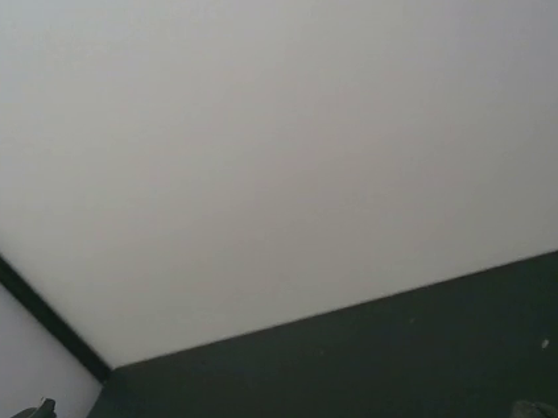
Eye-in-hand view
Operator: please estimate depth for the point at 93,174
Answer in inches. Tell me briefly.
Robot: The camera sees the point at 93,174 at a depth of 31.5 in.
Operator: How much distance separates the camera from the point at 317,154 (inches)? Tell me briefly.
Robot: Seen from the camera, the point at 317,154 lies at a depth of 27.5 in.
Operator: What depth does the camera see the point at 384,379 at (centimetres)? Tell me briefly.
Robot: The distance from the camera to the point at 384,379 is 62.7 cm.
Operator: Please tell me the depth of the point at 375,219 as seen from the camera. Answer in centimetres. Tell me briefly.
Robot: Relative to the camera, the point at 375,219 sits at a depth of 73.1 cm.
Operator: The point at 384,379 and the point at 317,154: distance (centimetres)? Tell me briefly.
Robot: The point at 384,379 and the point at 317,154 sit about 30.2 cm from each other.
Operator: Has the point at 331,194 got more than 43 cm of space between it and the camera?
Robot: Yep
